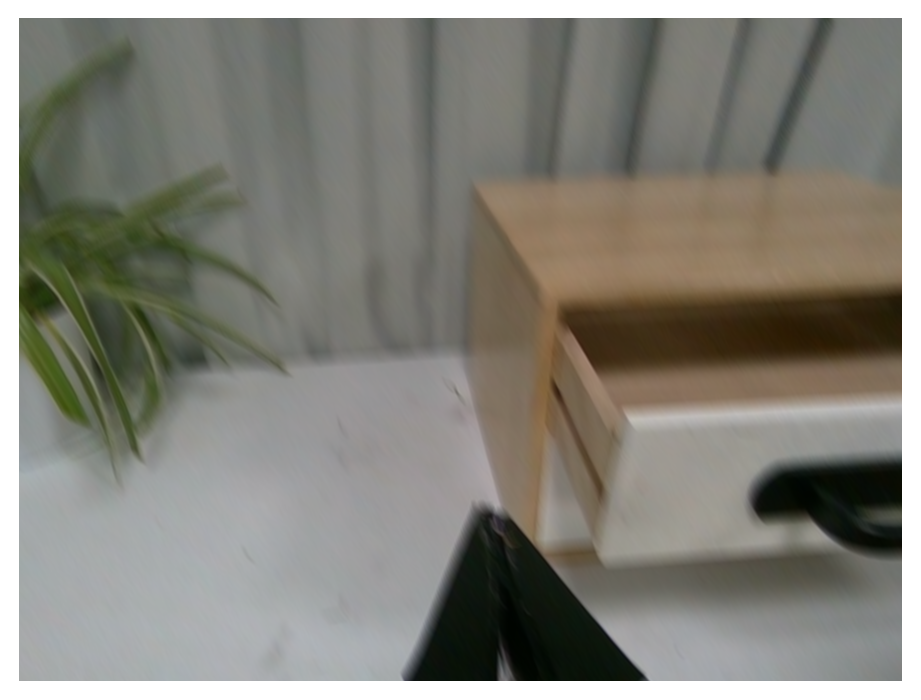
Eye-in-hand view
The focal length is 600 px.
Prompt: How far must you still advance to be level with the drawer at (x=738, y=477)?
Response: roughly 127 millimeters

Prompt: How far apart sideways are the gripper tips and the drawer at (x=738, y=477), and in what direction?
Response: right: 130 millimeters

